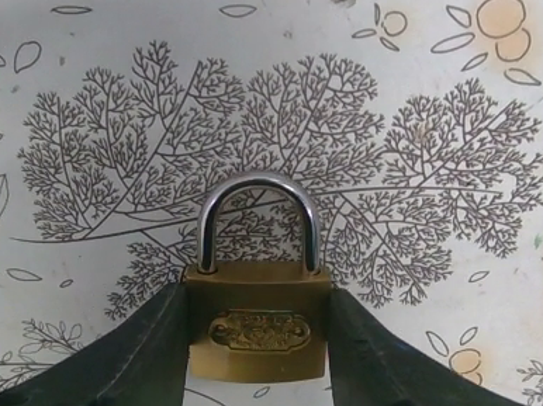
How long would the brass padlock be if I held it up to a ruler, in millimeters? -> 55
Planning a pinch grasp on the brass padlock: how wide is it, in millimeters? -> 37
